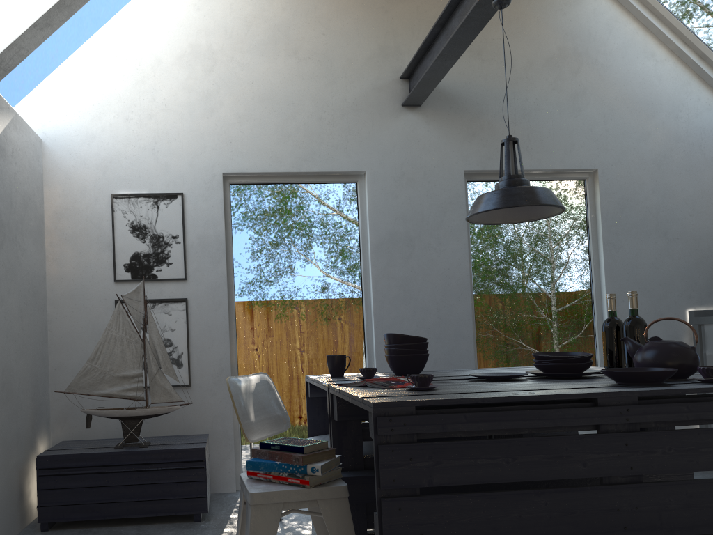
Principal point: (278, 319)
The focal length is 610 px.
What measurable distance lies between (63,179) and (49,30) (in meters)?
1.04

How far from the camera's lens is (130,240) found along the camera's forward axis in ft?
13.2

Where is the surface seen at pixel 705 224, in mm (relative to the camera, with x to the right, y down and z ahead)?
(3058, -681, 4377)

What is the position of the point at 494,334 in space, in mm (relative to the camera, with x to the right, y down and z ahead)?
(1497, 102, 4288)

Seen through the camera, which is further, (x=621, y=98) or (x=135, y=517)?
(x=621, y=98)

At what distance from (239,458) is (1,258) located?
193cm

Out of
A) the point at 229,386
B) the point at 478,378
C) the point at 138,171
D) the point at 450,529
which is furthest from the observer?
the point at 138,171

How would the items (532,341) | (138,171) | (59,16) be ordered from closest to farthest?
(59,16) < (138,171) < (532,341)

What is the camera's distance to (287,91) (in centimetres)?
415

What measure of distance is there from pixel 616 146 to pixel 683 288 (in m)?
1.12

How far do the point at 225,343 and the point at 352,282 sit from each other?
0.98m

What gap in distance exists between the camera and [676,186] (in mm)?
4369

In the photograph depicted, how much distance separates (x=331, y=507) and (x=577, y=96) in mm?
3759

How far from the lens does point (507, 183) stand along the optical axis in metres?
2.74

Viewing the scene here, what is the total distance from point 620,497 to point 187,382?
273cm

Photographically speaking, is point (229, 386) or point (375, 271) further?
point (375, 271)

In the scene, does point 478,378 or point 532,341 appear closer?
point 478,378

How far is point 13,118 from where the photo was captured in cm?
347

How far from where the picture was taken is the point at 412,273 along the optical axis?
4177 mm

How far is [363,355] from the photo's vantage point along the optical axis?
13.8 ft

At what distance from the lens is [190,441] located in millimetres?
3637

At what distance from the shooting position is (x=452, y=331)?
419 centimetres

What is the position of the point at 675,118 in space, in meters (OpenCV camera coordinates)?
(2.86, -1.45, 4.39)
